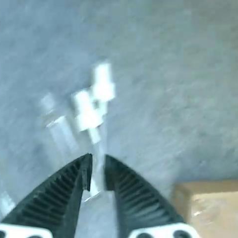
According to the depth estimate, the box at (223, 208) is 272 millimeters from the camera.
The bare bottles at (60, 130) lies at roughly 246 millimeters from the camera.
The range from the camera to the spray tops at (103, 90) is 241 millimeters.
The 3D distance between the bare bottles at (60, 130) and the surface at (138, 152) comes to 92 millimeters.
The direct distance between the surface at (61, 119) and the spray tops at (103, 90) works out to 57 millimeters.
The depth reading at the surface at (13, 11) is 238 millimeters.
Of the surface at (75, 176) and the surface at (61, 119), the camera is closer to the surface at (75, 176).
